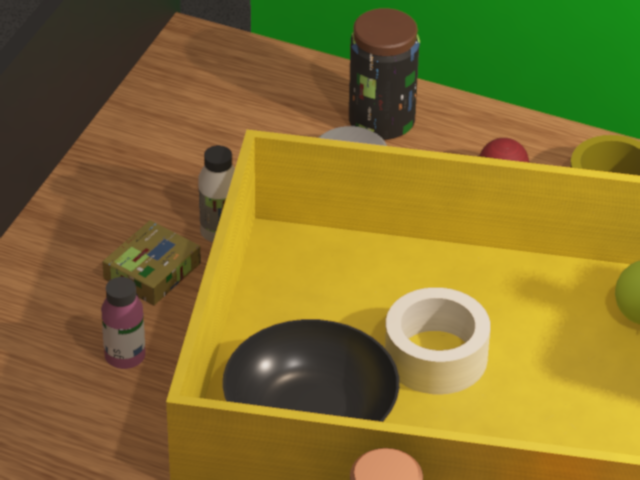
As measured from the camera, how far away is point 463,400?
2351 mm

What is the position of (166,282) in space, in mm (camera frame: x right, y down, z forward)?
(-161, 45, 2449)

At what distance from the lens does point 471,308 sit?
2.379 meters

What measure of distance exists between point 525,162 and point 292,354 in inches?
14.79

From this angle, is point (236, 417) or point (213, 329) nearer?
point (236, 417)

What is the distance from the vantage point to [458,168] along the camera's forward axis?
2448 millimetres

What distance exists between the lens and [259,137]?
246.5 centimetres

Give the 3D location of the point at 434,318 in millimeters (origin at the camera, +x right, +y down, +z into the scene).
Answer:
(118, 81, 2411)

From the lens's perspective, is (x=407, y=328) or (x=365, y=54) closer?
(x=407, y=328)

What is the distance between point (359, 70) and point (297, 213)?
18.2 cm

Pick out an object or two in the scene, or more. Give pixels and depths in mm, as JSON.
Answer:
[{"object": "bowl", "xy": [314, 371], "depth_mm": 2369}, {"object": "box", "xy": [153, 261], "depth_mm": 2459}]

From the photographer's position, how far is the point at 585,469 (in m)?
2.152

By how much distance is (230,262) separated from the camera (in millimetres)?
2407

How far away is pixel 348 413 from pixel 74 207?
43.0cm

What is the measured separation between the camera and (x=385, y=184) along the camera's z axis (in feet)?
8.138

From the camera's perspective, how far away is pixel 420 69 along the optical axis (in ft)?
10.073

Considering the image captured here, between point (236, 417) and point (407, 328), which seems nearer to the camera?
point (236, 417)

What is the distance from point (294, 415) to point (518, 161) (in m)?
0.514
